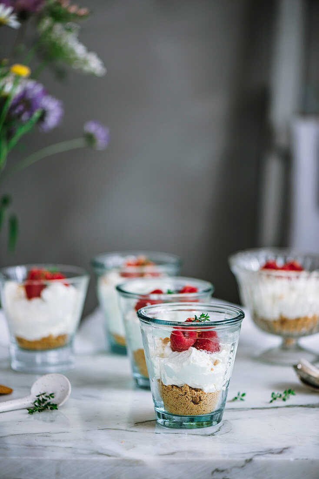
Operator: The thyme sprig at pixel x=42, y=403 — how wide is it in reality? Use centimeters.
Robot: Width-wise, the thyme sprig at pixel x=42, y=403 comes in at 1.4 cm.
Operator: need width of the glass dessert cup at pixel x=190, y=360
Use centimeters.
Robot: The physical width of the glass dessert cup at pixel x=190, y=360 comes out to 6.6 cm.
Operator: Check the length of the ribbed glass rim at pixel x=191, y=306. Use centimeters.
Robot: Lengthwise, the ribbed glass rim at pixel x=191, y=306 comes in at around 8.7 cm.
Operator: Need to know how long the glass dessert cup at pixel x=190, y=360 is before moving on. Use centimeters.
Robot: Measured along its longest side, the glass dessert cup at pixel x=190, y=360 is about 9.4 cm.
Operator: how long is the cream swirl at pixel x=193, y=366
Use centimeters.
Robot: The estimated length of the cream swirl at pixel x=193, y=366 is 5.8 cm.
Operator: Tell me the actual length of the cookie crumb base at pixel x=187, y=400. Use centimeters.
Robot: In the real world, the longest dimension of the cookie crumb base at pixel x=187, y=400 is about 4.3 cm.
